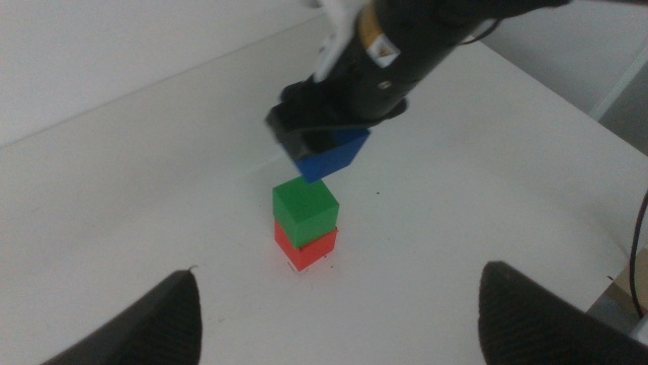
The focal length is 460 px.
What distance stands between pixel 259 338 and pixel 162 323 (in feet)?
1.354

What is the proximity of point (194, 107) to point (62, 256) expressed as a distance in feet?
0.891

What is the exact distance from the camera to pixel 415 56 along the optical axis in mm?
258

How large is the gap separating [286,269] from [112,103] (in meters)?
0.368

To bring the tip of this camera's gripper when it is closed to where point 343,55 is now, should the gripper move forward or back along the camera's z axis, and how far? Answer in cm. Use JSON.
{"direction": "forward", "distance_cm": 15.8}

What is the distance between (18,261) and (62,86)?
0.232 metres

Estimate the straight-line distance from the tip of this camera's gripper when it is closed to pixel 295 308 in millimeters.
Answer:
403

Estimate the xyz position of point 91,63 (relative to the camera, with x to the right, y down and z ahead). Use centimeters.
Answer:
(-30.8, -15.9, 61.3)

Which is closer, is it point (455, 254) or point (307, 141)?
point (307, 141)

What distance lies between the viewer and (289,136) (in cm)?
32.2

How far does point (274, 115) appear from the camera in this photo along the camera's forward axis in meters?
0.317

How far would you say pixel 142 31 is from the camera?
24.88 inches

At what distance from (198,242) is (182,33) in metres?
0.322

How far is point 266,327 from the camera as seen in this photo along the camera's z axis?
1.614 ft

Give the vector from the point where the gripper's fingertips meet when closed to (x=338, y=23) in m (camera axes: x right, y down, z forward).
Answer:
(0.004, -0.120, 0.139)

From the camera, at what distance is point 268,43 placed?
2.571 ft

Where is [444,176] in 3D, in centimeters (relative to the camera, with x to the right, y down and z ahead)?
(16.7, -0.8, 63.1)

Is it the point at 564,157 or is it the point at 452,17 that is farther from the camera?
the point at 564,157

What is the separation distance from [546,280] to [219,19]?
58.0 cm

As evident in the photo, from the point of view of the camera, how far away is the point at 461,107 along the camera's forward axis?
2.329ft

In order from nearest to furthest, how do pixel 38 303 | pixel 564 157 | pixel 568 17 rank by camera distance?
pixel 38 303, pixel 564 157, pixel 568 17

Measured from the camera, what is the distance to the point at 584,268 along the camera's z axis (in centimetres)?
56.5

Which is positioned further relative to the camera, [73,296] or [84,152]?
[84,152]

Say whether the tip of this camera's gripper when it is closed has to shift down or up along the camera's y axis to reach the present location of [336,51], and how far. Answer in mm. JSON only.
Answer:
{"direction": "up", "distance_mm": 111}

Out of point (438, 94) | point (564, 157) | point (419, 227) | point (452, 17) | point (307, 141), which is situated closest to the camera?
point (452, 17)

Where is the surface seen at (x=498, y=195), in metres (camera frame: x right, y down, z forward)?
(0.236, 0.017, 0.621)

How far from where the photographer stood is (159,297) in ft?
0.327
